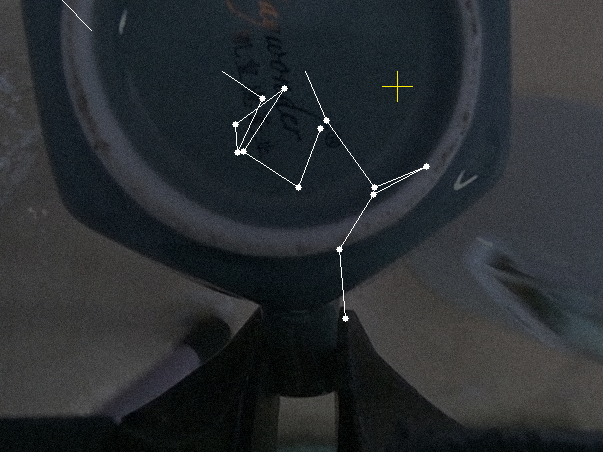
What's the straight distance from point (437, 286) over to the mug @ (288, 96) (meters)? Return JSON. {"answer_m": 0.213}
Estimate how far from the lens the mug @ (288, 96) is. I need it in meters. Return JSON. {"answer_m": 0.088}
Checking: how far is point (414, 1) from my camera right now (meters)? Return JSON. {"answer_m": 0.086}
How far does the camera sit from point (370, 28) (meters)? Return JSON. {"answer_m": 0.088}
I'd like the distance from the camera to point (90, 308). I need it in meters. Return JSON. {"answer_m": 0.240}
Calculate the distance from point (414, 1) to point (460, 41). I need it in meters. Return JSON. {"answer_m": 0.010}
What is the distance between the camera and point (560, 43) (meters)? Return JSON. {"answer_m": 0.272}
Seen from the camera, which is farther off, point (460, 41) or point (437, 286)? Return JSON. {"answer": "point (437, 286)"}
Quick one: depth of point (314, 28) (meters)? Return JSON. {"answer_m": 0.088}
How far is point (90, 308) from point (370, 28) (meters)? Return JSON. {"answer_m": 0.200}
